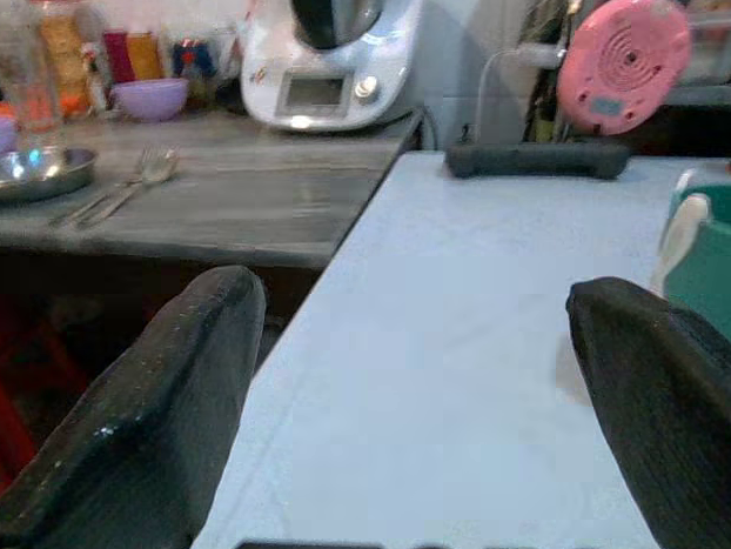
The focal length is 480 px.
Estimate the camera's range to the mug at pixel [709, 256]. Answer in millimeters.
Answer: 194 millimeters
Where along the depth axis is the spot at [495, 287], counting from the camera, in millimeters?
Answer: 336 millimeters
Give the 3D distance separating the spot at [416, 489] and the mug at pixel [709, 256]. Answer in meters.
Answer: 0.154 meters
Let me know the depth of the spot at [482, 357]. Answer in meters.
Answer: 0.267 meters
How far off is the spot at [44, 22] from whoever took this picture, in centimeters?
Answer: 98.5 centimeters
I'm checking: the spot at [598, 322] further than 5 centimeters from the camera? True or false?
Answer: True
